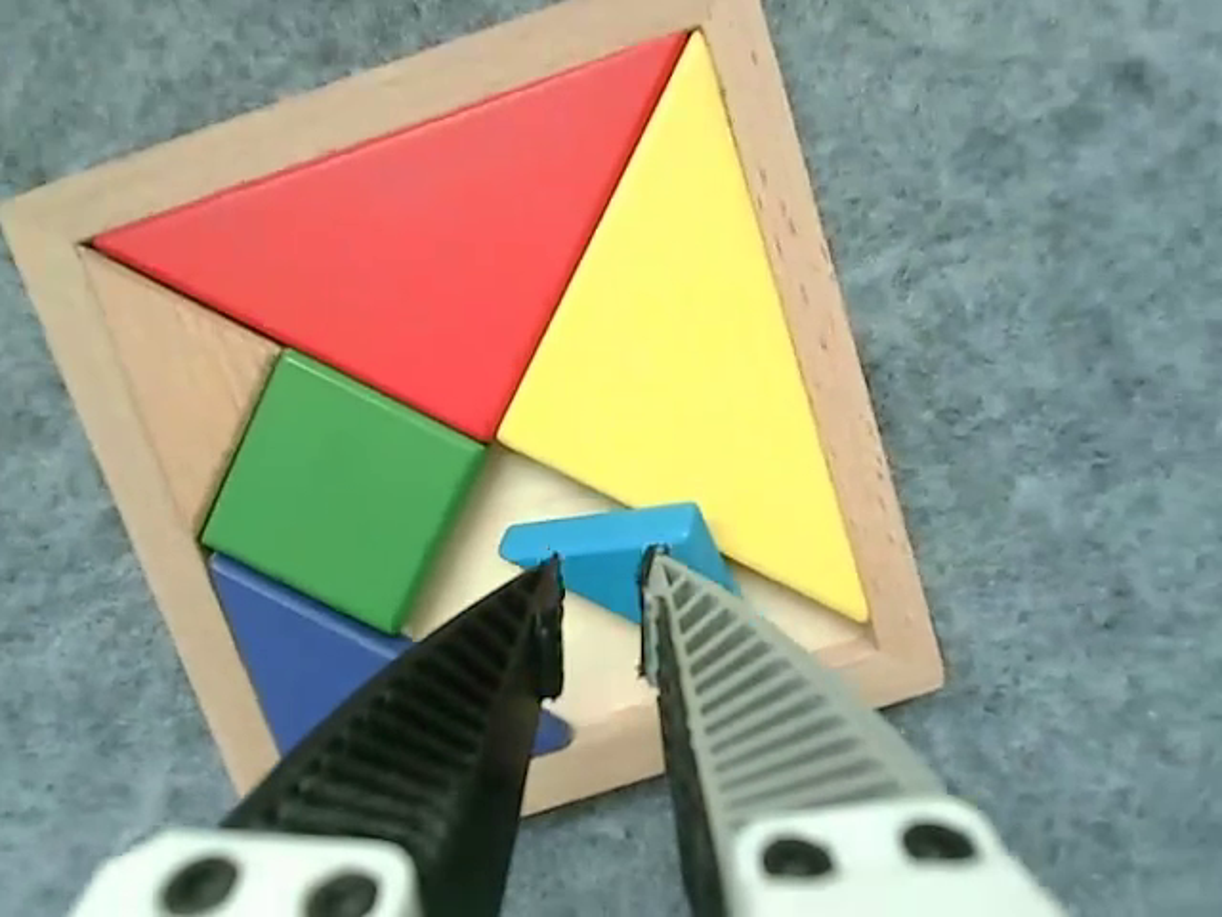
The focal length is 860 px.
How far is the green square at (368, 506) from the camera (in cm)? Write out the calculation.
True size ~ 3.5 cm
Opposite edges: (241, 445), (441, 541)
Size in the image = sqrt((441 - 241)**2 + (541 - 445)**2) = 222 px
Distance = focal length * true size / size in the image = 860 * 3.5 / 222 = 13.6 cm
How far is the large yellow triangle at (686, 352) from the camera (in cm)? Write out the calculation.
True size ~ 4.5 cm
Opposite edges: (513, 403), (786, 324)
Size in the image = sqrt((786 - 513)**2 + (403 - 324)**2) = 284 px
Distance = focal length * true size / size in the image = 860 * 4.5 / 284 = 13.6 cm
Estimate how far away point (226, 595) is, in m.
0.14
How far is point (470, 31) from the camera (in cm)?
13.6
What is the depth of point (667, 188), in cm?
13.1
